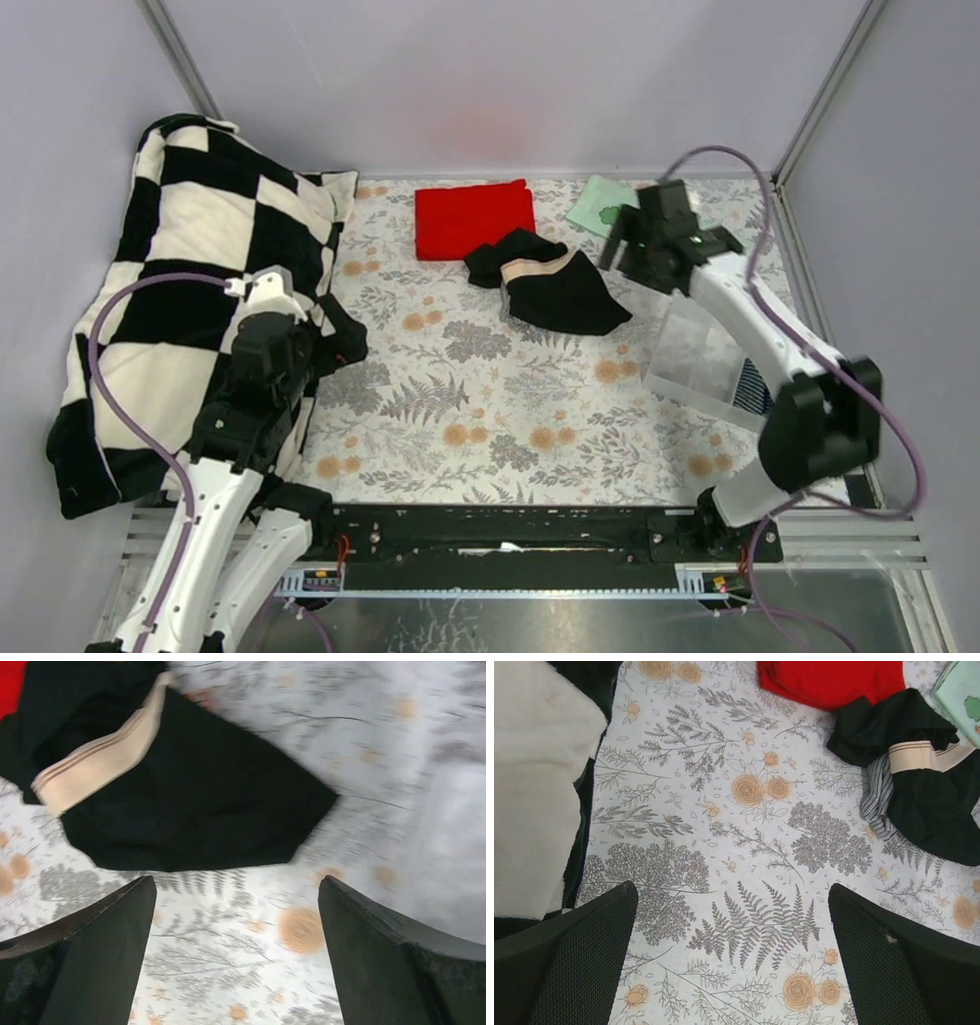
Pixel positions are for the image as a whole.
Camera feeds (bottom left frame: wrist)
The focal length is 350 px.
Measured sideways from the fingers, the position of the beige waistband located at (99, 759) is 0.109 m left.
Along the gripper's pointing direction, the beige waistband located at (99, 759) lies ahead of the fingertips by 0.141 m.
